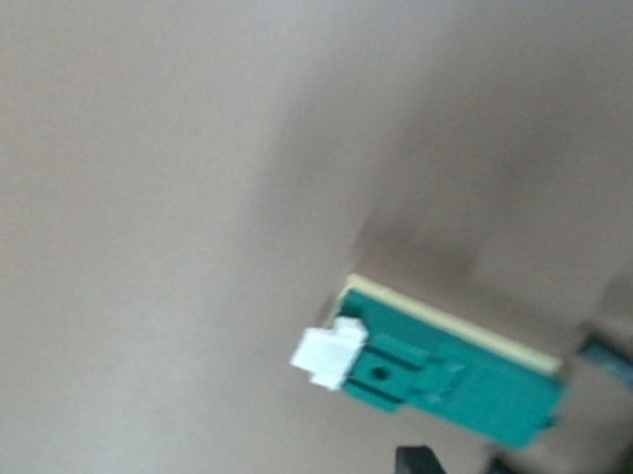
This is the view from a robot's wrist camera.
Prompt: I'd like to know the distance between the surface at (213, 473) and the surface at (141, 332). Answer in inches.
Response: 4.3

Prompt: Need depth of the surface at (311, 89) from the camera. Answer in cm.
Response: 33.8

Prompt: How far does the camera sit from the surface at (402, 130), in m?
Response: 0.342

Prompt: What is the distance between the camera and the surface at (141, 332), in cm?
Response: 40.4

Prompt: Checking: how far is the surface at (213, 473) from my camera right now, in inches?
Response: 17.3

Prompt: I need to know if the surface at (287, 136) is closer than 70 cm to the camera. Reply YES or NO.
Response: YES

